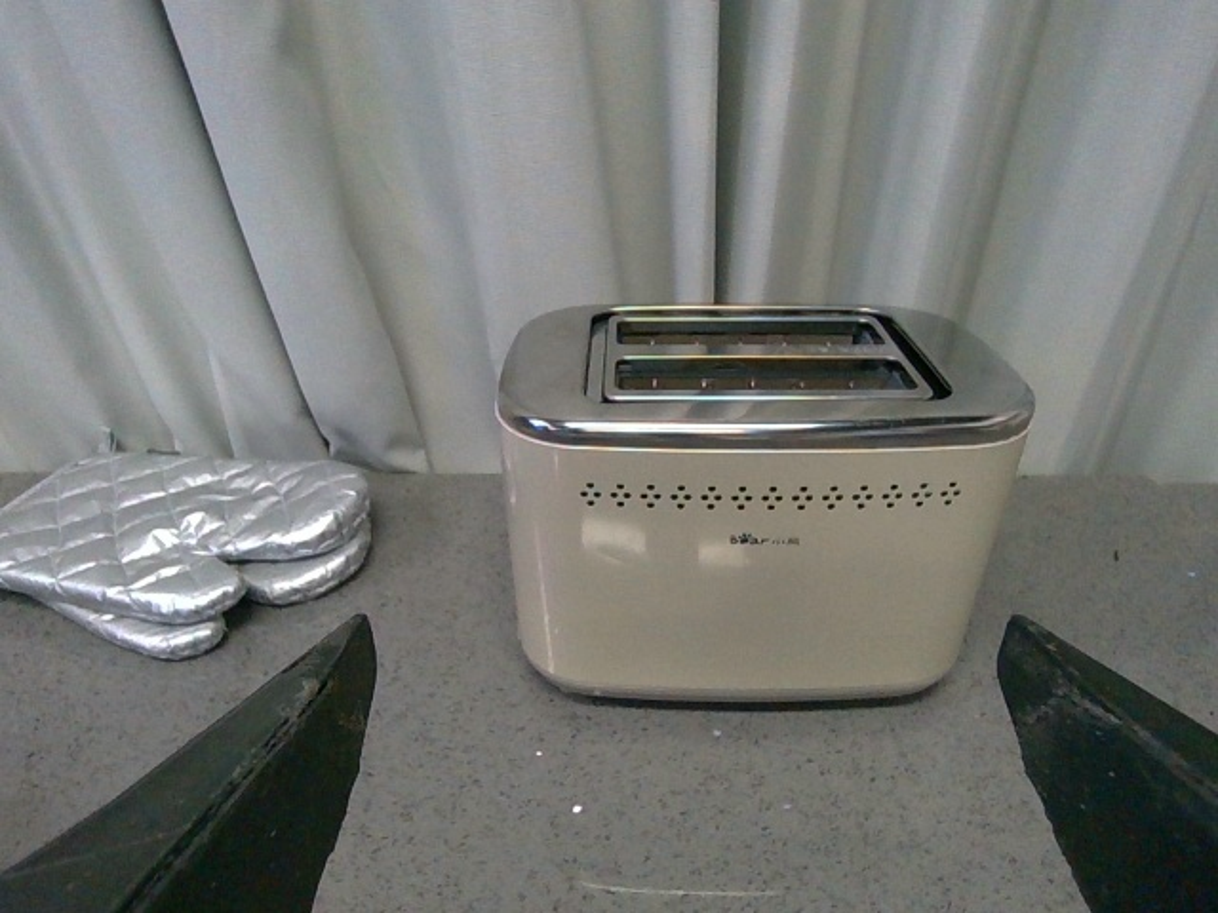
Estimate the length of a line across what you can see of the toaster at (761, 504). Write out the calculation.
Physical size ≈ 23.0 cm
Edges: (507, 504), (1003, 504)
Size in pixels = 1003 − 507 = 496 px
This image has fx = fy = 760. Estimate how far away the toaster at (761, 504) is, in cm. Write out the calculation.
Distance from the camera = focal length × physical size / size in pixels = 760 × 23.0 / 496 = 35.2 cm
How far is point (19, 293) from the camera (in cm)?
54.6
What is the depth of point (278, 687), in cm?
8.2
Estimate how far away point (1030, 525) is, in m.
0.569
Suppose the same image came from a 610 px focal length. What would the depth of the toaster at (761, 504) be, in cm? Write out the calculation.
Distance from the camera = focal length × physical size / size in pixels = 610 × 23.0 / 496 = 28.3 cm
